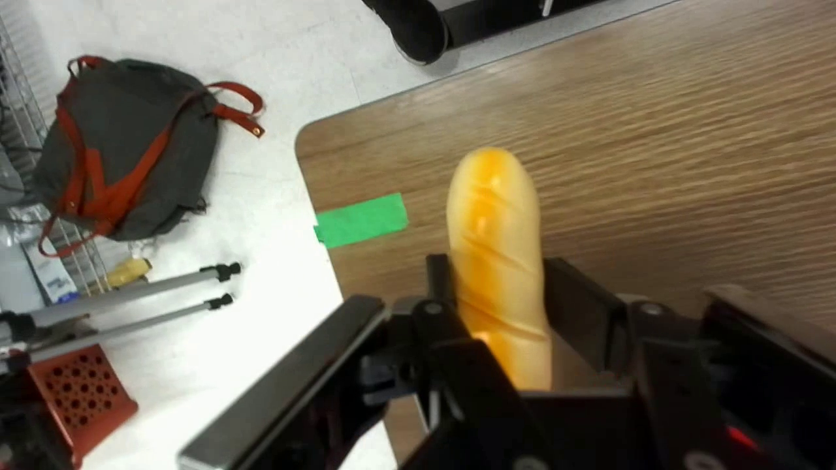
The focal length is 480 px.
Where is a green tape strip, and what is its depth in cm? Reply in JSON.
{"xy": [358, 222], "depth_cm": 31.0}
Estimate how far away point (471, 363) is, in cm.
9.6
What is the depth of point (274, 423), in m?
0.086
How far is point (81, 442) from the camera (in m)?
1.081
